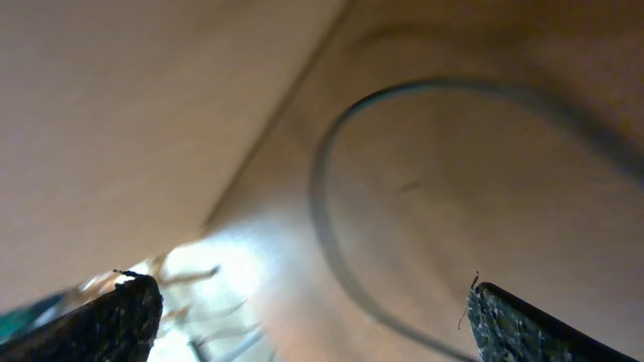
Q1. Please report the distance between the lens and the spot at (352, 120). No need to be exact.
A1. around 8 inches

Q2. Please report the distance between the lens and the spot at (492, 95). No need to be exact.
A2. around 6 inches

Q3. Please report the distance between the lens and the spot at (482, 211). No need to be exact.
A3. around 7 inches

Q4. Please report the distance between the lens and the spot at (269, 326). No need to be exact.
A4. around 12 inches

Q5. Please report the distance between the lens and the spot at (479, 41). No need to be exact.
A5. around 6 inches

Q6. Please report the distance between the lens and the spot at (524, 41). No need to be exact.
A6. around 6 inches

